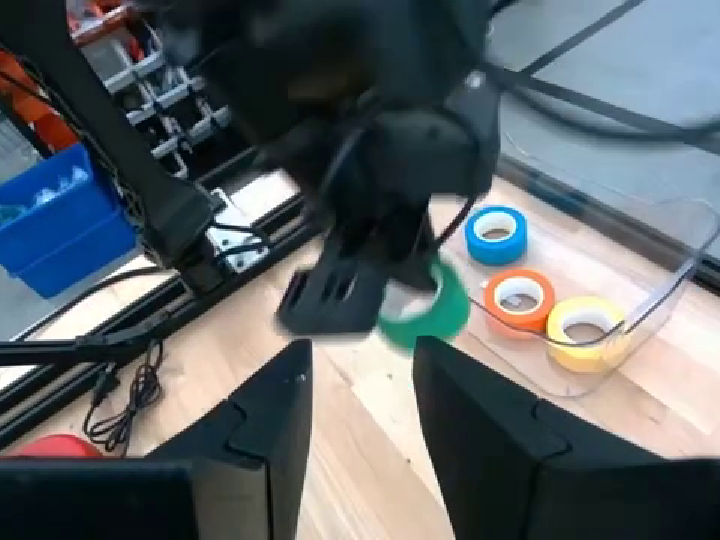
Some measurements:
**How far is the point at [189, 368] away from the point at [531, 87]?
(a) 111.2 cm
(b) 208.7 cm**
b

**What's the distance to the point at [713, 452] from the camera position?
(a) 37.1 cm
(b) 72.5 cm**
a

**Estimate the distance from the camera to the point at [468, 332].
(a) 31.8 cm
(b) 20.8 cm
(c) 48.5 cm**
c

